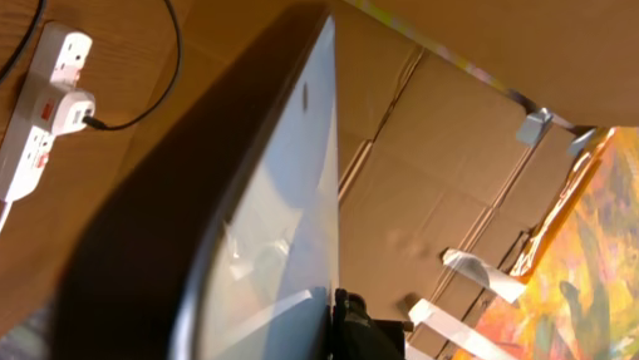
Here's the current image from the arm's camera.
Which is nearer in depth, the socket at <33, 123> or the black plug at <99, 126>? socket
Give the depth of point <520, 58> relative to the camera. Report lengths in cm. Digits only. 67.9
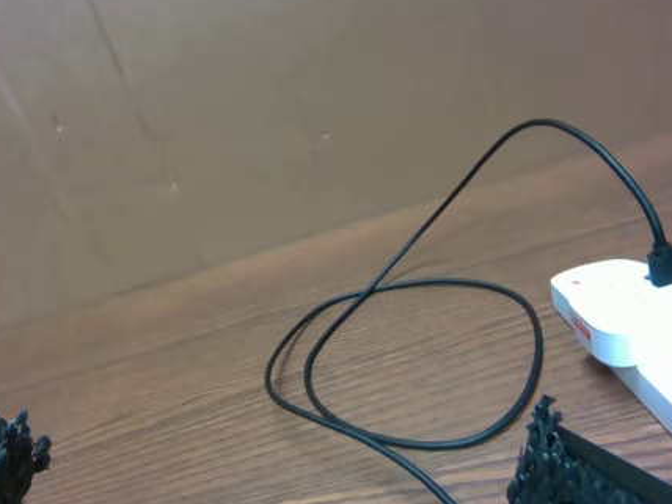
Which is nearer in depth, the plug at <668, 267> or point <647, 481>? point <647, 481>
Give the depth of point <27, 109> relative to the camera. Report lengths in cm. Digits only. 55.5
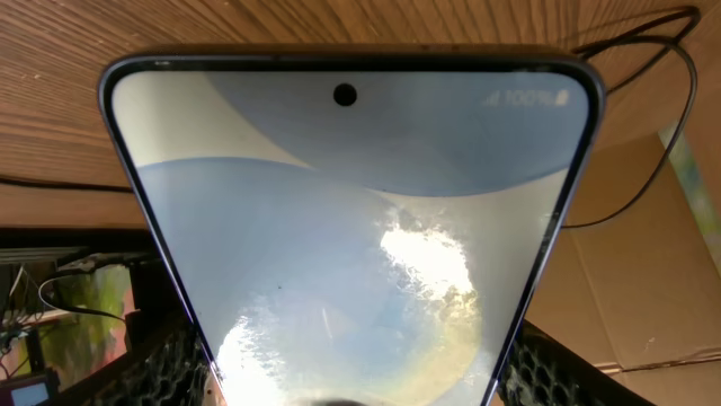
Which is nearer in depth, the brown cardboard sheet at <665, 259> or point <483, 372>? point <483, 372>
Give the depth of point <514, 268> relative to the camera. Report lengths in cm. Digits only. 7.7
